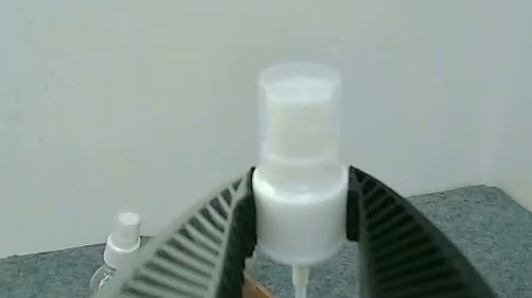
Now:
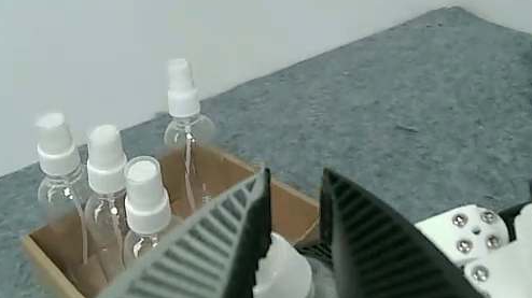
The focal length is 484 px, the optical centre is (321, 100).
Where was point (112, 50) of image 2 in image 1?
[177, 158]
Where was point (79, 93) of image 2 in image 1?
[135, 189]
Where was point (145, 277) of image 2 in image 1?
on the gripper
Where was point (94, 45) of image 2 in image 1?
[163, 151]
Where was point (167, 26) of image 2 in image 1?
[229, 147]
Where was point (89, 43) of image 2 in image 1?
[160, 148]
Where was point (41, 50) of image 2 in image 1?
[119, 145]
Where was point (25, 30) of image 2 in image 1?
[113, 126]
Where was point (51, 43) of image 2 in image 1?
[129, 141]
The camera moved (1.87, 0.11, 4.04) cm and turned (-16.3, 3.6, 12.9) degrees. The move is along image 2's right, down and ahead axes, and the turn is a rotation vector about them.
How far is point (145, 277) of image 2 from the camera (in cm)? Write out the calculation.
Match in image 1: it moves with the camera, so can't triangulate
Depth ≈ 8.7 cm
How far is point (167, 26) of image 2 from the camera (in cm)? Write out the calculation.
Match in image 1: (229, 147)
Lens distortion: small
Corrected for the turn = (229, 147) rotated by (16.3, -3.6, -12.9) degrees = (194, 32)
Parallax in x = 194 - 167 = 27 px
Pixels from centre = 194 - 321 = -127 px
Depth = (focal length × move right - pixels from centre × move ahead) / parallax = (484 × 1.87 - (-127) × 4.04) / 27 = (905.08 - (-513.08)) / 27 = 1418.16 / 27 = 52.5 cm
